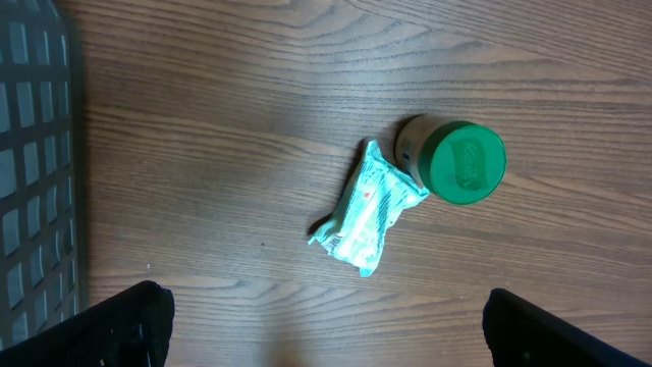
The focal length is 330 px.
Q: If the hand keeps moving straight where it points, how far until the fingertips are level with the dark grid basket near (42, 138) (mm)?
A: 135 millimetres from the fingertips.
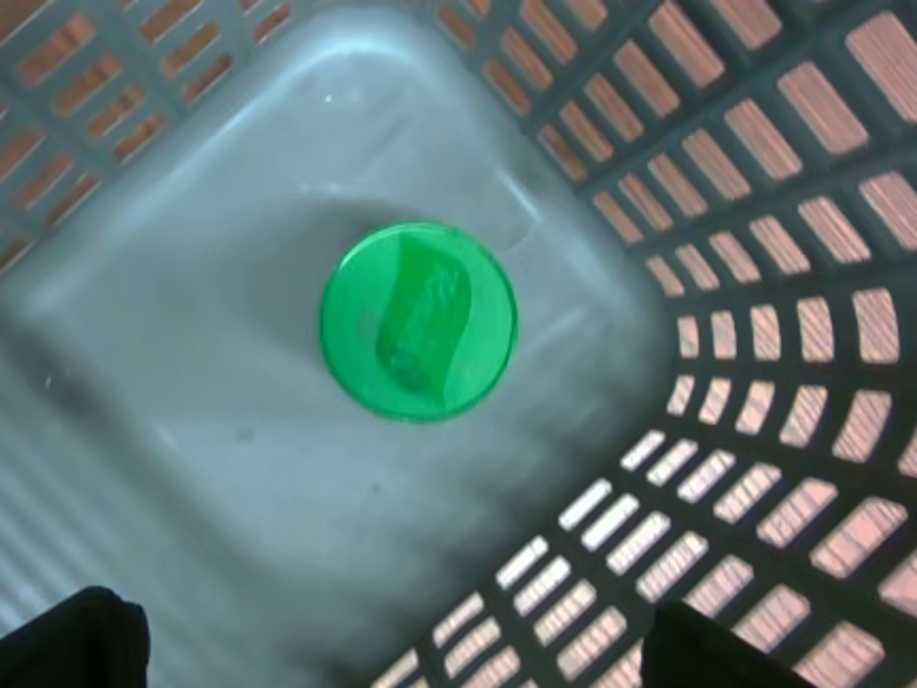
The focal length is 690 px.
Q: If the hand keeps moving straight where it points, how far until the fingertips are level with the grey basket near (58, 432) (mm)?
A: 188 millimetres from the fingertips.
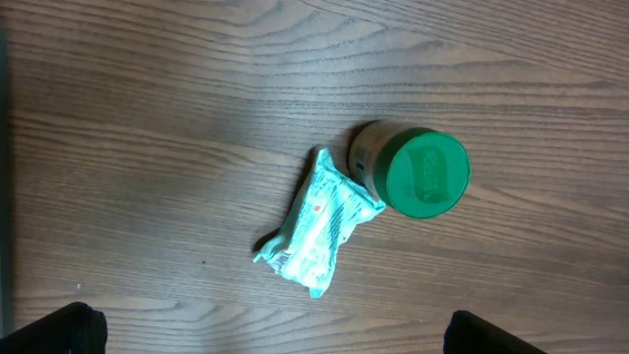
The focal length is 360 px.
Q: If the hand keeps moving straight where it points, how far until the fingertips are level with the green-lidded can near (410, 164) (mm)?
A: 168 millimetres from the fingertips.
